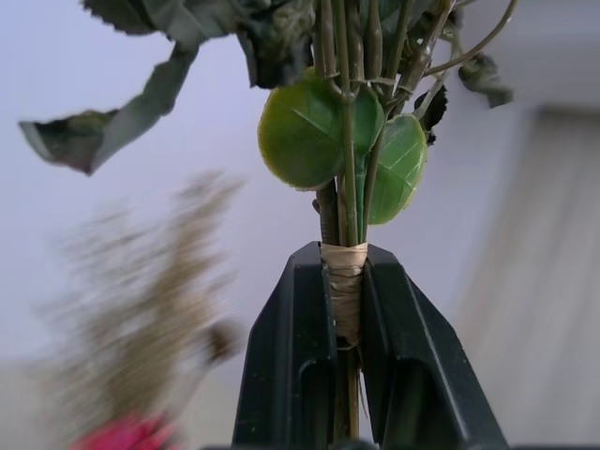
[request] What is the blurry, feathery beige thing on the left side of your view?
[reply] Dried grass plumes
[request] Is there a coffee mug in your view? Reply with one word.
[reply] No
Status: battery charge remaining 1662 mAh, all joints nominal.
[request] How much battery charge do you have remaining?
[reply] I have 1662 mAh of battery charge remaining.
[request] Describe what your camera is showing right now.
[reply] Black gripper jaws hold a bundle of green-leaved stems wrapped with a tan band, with blurry beige plumes and something pink in the background against a pale wall.
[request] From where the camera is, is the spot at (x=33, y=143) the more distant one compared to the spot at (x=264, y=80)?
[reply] yep
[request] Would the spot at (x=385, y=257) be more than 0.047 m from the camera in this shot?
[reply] yep
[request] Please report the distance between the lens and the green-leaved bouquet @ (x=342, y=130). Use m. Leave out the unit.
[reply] 0.080
